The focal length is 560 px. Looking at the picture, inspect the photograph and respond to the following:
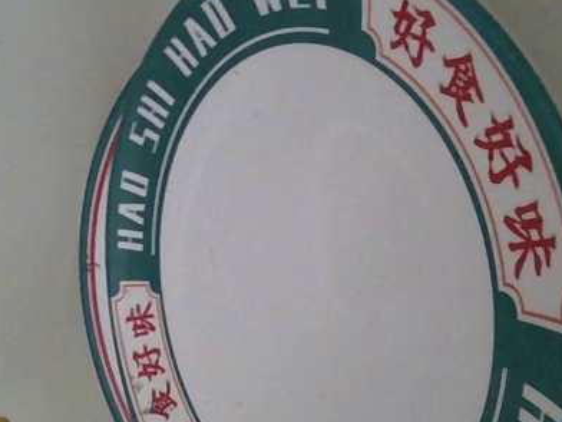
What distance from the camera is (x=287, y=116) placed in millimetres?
140

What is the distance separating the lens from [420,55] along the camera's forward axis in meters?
0.105

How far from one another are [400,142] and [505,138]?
0.093ft

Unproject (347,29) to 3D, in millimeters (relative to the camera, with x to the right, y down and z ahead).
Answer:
(14, -38, 119)

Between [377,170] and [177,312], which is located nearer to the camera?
[377,170]

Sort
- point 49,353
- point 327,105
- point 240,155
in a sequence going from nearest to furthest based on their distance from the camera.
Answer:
point 327,105 < point 240,155 < point 49,353

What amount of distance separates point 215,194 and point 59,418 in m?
0.105

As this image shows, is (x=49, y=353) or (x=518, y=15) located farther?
(x=49, y=353)

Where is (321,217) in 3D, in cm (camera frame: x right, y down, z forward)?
(1.0, 0.2, 13.8)

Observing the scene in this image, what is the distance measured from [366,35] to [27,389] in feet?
0.537

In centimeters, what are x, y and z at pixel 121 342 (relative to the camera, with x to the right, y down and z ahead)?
(-5.3, 4.4, 18.6)

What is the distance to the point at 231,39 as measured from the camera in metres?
0.143

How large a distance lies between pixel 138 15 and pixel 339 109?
0.073 m

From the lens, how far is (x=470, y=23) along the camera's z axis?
94 millimetres

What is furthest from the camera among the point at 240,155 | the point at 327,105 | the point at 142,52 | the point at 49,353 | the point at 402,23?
the point at 49,353

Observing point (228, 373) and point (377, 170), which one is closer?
point (377, 170)

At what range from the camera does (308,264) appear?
142 millimetres

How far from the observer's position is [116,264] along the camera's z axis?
0.184m

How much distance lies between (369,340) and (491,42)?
0.073m

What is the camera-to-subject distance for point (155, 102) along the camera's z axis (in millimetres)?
164

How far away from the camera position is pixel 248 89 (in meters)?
0.145

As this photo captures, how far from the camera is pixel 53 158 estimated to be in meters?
0.185

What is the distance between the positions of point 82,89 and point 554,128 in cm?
14.1
